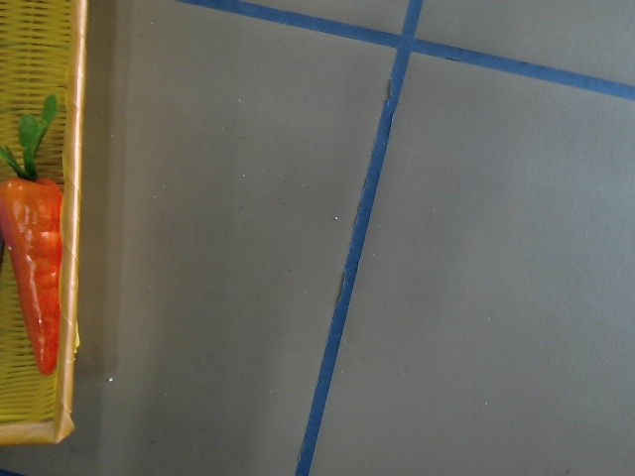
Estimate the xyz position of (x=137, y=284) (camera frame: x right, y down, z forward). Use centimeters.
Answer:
(-13.8, 3.6, 34.9)

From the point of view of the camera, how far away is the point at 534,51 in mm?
339

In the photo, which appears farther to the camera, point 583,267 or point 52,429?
point 583,267

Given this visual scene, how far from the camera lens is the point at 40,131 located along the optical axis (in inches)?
12.47

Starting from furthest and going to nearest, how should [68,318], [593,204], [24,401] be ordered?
[593,204] > [24,401] > [68,318]

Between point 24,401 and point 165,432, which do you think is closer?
point 24,401

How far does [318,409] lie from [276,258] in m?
0.119

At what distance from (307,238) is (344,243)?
0.029 meters

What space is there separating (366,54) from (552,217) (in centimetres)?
18.4

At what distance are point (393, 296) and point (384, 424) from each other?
0.321 ft

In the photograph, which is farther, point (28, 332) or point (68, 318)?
point (28, 332)

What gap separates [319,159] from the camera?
34.6 centimetres

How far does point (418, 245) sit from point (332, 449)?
0.168 meters

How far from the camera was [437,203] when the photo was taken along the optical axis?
0.343 metres

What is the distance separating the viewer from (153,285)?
1.144ft

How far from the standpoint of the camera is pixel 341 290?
1.136 ft

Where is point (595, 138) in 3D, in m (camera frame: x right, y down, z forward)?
(0.204, -0.073, 0.338)

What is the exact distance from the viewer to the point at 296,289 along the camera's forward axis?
13.67 inches

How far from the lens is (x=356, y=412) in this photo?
34.7 cm

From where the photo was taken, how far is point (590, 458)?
1.117ft

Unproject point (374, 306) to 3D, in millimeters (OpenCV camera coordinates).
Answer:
(42, 53, 346)

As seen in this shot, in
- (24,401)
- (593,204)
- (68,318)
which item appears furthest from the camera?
(593,204)

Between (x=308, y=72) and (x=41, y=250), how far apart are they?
22.6 cm
